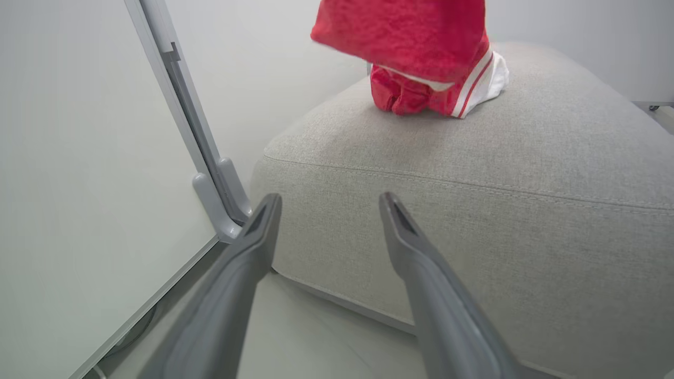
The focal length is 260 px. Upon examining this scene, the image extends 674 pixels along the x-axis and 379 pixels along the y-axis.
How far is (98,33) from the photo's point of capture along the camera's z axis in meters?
0.379

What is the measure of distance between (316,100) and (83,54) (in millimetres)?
710

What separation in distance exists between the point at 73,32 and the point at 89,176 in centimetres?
21.3

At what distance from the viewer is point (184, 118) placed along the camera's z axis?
1.734 ft

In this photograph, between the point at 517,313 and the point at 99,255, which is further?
the point at 99,255

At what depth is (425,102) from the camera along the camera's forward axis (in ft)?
1.087

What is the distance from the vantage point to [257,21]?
0.676m

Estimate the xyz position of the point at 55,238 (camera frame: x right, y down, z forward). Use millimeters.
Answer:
(-415, 86, 357)

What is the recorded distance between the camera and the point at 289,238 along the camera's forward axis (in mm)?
389

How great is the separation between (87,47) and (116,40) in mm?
47

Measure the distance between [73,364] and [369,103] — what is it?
644mm

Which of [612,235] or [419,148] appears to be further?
[419,148]

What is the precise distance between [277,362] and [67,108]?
1.714 feet

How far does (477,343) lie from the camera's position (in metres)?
0.050

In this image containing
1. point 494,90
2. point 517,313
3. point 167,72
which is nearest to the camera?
point 517,313

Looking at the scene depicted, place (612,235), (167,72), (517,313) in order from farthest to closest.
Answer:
(167,72) > (517,313) > (612,235)

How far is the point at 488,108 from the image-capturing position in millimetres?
323

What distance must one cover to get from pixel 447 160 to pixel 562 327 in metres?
0.199

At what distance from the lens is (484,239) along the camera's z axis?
0.245 meters

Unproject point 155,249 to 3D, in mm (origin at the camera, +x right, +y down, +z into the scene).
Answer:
(-361, 137, 502)

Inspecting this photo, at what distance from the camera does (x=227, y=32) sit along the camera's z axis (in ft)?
1.955

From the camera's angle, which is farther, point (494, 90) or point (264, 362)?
point (264, 362)

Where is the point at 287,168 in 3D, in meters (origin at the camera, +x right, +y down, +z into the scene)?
(-0.068, -0.017, 0.358)
